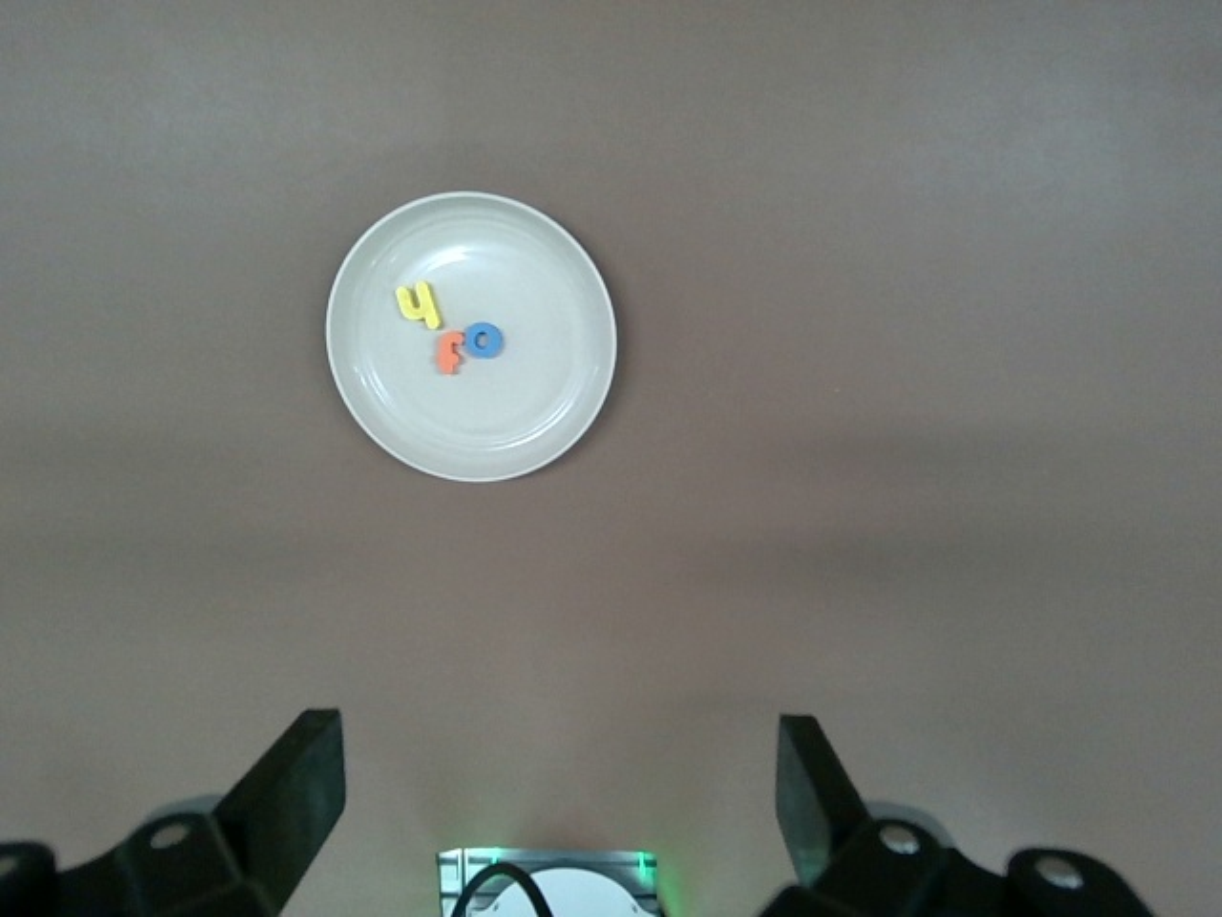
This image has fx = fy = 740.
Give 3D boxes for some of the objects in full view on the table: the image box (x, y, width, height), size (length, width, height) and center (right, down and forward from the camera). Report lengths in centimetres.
white plate: [327, 193, 290, 288]; [19.5, 19.5, 2.1]; [-9.7, -8.3, 52.5] cm

